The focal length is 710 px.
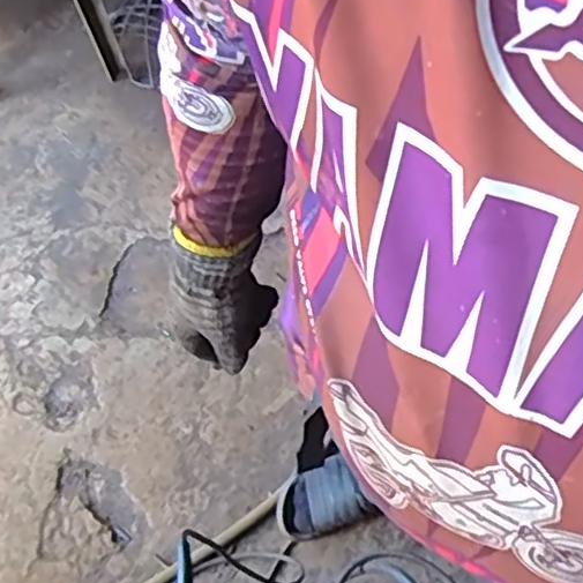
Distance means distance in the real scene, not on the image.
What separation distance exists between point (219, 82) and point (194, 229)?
152mm

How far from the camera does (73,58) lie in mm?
1549

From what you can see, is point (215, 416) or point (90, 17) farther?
point (90, 17)

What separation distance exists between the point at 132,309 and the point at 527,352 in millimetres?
1158

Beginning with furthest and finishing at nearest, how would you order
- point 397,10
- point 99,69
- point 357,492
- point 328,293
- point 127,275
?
point 99,69 → point 127,275 → point 357,492 → point 328,293 → point 397,10

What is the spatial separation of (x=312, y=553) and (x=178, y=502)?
23.1 cm

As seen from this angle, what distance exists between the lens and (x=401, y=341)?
258 millimetres

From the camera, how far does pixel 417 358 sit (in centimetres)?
26.0

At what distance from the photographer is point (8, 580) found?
3.844 feet

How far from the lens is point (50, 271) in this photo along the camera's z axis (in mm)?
1350

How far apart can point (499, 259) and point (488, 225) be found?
0.039ft

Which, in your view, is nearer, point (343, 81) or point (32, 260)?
point (343, 81)

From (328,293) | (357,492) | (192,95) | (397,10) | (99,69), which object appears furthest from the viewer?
(99,69)

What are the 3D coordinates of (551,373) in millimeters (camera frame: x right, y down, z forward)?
(83, 25, 233)

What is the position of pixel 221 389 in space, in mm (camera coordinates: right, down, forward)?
(-125, 170, 1284)

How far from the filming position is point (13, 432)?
49.18 inches

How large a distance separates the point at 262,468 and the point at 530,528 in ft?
3.236

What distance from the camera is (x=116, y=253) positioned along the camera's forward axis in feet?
4.527

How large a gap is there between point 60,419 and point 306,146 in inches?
43.35

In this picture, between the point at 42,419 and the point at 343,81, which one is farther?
the point at 42,419

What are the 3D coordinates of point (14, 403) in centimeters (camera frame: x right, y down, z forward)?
(-48.6, 19.3, 126.8)

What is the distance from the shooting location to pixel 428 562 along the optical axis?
3.795 feet

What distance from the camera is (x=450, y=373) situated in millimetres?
255
